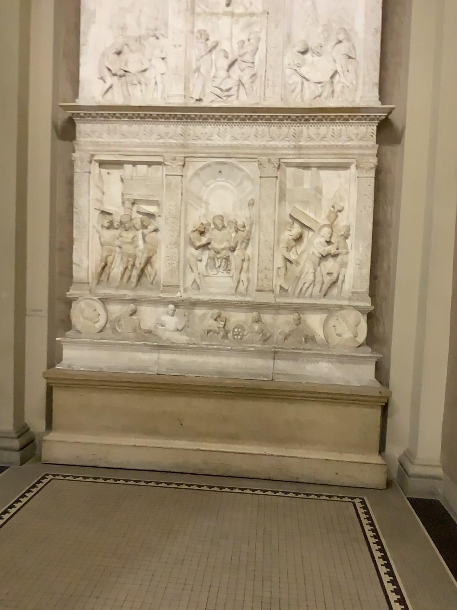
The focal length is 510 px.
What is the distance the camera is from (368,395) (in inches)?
157

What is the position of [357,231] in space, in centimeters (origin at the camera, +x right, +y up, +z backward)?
(102, 58, -407)

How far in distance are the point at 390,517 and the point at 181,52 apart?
3.81 meters

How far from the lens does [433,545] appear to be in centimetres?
308

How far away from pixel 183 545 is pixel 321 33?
3.81 m

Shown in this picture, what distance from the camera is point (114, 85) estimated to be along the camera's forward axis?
413cm

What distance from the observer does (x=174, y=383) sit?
161 inches

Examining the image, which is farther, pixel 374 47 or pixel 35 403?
pixel 35 403

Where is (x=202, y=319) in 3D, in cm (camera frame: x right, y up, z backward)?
(-22, -13, -417)

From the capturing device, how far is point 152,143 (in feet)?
13.5

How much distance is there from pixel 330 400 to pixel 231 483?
101 centimetres

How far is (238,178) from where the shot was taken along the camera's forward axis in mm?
4125

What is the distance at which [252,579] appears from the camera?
268 cm

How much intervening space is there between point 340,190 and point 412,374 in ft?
5.11

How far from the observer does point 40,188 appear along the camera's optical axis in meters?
4.18

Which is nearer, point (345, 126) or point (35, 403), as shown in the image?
point (345, 126)

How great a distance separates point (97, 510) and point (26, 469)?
0.95 m

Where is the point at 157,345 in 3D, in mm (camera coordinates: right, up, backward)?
(-597, -348, -4184)

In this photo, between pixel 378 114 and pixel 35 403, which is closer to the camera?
pixel 378 114

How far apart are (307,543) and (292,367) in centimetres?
137

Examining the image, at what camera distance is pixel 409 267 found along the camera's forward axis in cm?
402
